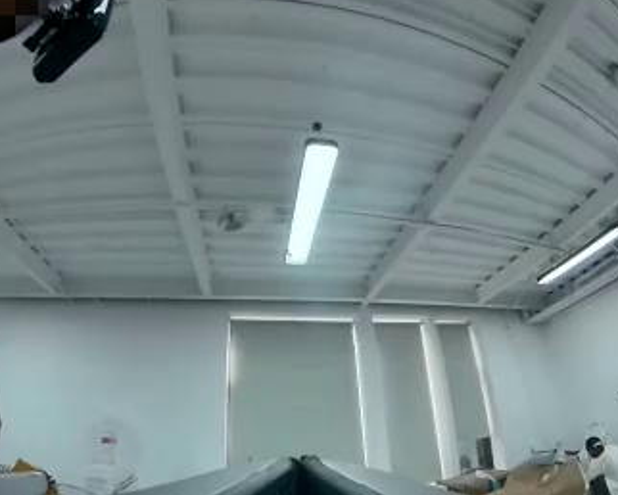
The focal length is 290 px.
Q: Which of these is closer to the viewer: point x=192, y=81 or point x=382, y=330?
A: point x=192, y=81
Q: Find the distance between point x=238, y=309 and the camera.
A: 3.90 m
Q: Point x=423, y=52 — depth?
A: 1.73 m
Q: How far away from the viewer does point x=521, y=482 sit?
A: 1.95 m
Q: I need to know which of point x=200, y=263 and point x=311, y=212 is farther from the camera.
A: point x=200, y=263
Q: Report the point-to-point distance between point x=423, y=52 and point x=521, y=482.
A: 3.80 m
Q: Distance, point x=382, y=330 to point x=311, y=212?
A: 2.75 m
